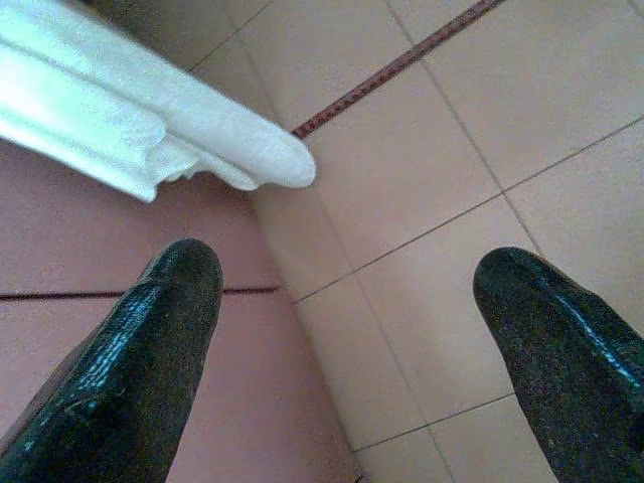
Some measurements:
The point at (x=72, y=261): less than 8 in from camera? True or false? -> False.
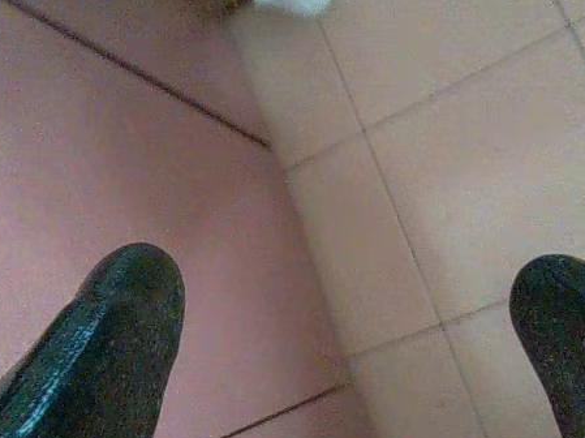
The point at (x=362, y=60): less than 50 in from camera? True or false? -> True.
